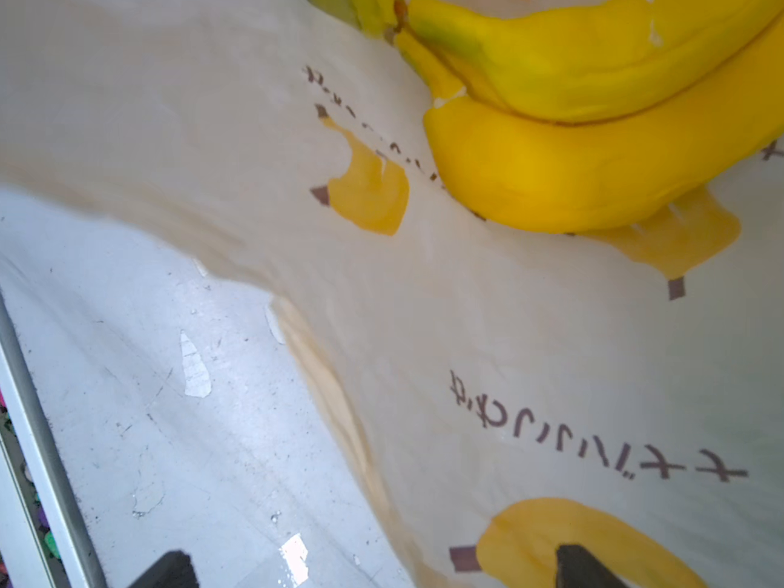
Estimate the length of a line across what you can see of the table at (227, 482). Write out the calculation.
Physical size ≈ 12.8 cm
Endpoints: (107, 580), (315, 411)
Size in the image = √((315 − 107)² + (580 − 411)²) = 268 px
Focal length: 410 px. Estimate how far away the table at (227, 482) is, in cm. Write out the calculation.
Depth = focal length × physical size ÷ size in the image = 410 × 12.8 ÷ 268 = 19.6 cm
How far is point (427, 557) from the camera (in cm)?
18.5
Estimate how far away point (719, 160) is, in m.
0.157
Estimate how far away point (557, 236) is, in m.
0.180
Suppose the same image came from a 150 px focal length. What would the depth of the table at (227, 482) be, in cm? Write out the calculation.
Depth = focal length × physical size ÷ size in the image = 150 × 12.8 ÷ 268 = 7.2 cm
